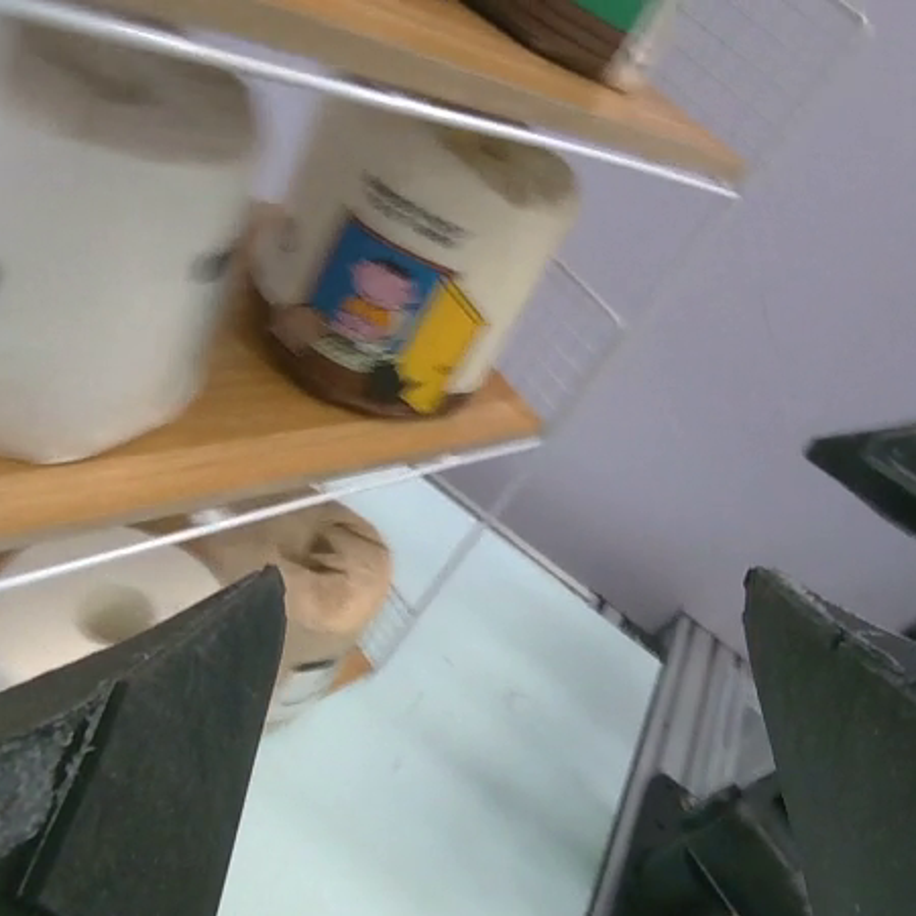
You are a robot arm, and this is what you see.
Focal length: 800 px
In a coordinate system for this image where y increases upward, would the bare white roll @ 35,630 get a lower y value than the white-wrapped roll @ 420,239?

Yes.

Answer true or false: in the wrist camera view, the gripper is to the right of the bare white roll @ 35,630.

True.

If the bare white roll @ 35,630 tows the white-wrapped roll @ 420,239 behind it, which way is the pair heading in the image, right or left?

Left.

